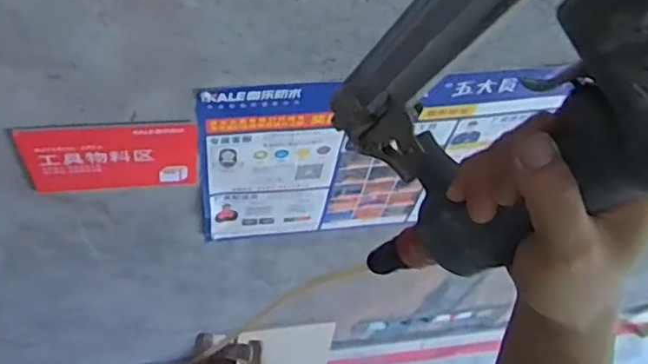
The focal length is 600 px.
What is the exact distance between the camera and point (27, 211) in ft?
3.77

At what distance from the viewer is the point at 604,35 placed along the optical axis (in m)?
0.23

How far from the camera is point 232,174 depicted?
1179 mm

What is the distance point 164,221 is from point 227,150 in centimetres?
29.3

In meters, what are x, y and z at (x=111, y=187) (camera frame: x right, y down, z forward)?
(-0.412, 0.011, 1.128)

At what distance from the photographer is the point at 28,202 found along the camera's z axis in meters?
1.13

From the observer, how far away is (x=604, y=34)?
0.23 metres

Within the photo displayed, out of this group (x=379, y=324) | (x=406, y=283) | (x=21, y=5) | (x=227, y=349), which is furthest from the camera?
(x=379, y=324)

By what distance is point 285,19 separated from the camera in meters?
0.85

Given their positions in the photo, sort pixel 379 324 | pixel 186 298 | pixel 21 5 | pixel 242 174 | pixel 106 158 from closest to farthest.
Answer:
pixel 21 5, pixel 106 158, pixel 242 174, pixel 186 298, pixel 379 324

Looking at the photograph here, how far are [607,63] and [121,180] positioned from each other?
100.1 centimetres

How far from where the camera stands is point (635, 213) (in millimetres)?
280

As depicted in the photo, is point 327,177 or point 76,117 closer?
point 76,117

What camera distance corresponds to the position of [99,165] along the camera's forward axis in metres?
1.06

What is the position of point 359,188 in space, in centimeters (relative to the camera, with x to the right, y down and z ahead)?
(7.4, 1.4, 130.4)

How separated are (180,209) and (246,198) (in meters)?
0.14

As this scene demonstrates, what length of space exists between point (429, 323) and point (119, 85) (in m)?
1.79

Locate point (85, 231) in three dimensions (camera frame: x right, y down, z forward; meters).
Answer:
(-0.520, 0.109, 1.270)

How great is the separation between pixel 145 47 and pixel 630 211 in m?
0.72

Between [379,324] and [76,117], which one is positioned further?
[379,324]

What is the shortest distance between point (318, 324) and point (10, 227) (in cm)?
120.8

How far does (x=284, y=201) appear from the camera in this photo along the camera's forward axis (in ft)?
4.30
